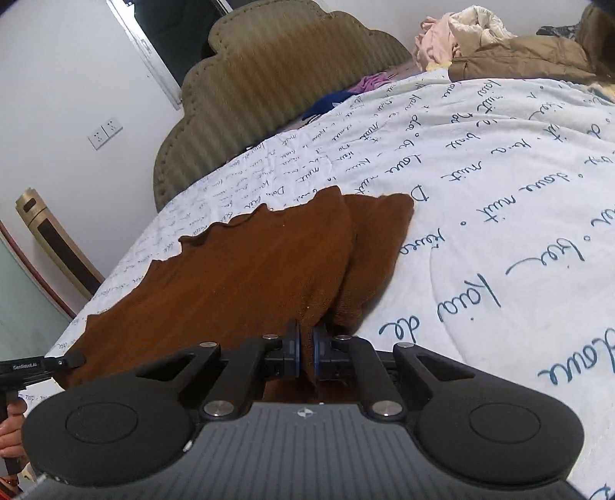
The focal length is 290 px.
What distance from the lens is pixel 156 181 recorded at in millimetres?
1230

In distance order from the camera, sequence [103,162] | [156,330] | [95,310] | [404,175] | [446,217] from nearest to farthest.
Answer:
1. [446,217]
2. [156,330]
3. [404,175]
4. [95,310]
5. [103,162]

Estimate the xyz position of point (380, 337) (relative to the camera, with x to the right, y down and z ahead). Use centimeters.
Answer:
(4.5, 4.7, 16.1)

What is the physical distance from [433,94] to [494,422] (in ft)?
1.736

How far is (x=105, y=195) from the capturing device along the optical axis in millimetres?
1145

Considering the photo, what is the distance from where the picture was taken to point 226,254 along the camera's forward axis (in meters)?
0.345

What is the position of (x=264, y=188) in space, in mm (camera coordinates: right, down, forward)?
(-72, -125, 512)

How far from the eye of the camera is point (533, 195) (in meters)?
0.161

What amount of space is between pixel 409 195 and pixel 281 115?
142.5 cm

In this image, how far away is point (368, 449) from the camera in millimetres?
44

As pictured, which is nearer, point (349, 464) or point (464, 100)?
point (349, 464)

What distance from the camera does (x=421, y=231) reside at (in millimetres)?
211

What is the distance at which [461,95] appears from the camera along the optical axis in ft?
1.111

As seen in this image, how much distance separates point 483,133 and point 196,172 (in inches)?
51.98

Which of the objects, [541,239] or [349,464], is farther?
[541,239]

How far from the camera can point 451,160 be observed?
25.5 centimetres

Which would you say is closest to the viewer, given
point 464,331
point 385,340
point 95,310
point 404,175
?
point 464,331

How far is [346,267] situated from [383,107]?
1.540 ft

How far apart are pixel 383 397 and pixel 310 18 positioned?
201.9 cm

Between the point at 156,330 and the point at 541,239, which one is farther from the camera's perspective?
the point at 156,330

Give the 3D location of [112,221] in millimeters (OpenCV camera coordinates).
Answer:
(-954, -178, 1193)

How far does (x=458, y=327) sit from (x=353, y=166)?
28.8 centimetres

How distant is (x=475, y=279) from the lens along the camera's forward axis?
151mm
